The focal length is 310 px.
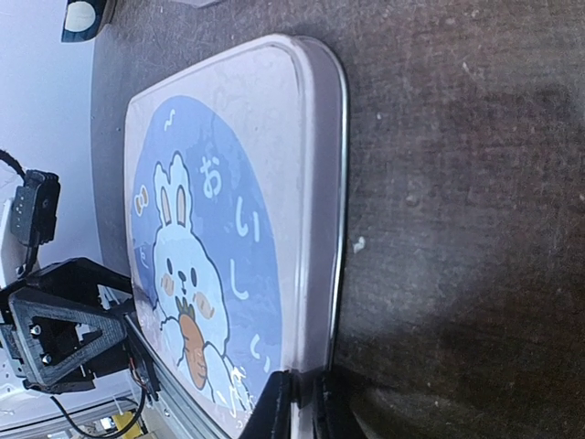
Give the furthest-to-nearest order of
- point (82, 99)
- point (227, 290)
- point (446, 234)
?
point (82, 99)
point (227, 290)
point (446, 234)

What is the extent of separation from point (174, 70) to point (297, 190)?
12.1 centimetres

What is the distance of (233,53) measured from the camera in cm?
9.3

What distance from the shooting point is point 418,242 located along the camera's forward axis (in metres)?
0.066

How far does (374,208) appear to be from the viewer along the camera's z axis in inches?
2.90

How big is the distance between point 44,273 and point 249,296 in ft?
0.650

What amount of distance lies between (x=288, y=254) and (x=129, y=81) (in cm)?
23.2

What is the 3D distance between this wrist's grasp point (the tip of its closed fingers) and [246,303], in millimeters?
34

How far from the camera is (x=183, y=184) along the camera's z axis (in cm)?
13.1

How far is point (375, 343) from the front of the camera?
0.258 ft

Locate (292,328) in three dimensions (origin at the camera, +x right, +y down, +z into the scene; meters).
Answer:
(-0.001, 0.032, 0.087)

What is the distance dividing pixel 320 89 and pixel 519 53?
0.047 metres

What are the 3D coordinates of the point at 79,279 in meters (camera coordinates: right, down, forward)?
(-0.184, 0.053, 0.216)

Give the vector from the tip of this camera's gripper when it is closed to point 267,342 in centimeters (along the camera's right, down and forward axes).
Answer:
(-1.2, -1.2, 0.7)

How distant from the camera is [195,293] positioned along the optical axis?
13.9 centimetres

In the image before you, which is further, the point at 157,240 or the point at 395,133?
the point at 157,240

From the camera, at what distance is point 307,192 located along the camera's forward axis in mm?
77

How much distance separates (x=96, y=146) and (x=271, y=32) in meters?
0.407

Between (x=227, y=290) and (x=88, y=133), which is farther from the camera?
(x=88, y=133)

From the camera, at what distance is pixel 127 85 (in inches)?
8.83

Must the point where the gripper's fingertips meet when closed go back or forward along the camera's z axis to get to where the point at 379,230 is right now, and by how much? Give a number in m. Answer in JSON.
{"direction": "back", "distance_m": 0.019}

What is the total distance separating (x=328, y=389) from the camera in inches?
3.04

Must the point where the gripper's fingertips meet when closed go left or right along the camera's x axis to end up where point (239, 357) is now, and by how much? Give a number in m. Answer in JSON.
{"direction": "left", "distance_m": 0.025}

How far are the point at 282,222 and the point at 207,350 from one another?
3.70 inches

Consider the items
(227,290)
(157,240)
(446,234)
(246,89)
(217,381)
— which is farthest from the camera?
(157,240)

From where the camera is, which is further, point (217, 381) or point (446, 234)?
point (217, 381)

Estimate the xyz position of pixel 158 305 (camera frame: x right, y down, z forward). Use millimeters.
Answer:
(-93, 59, 189)
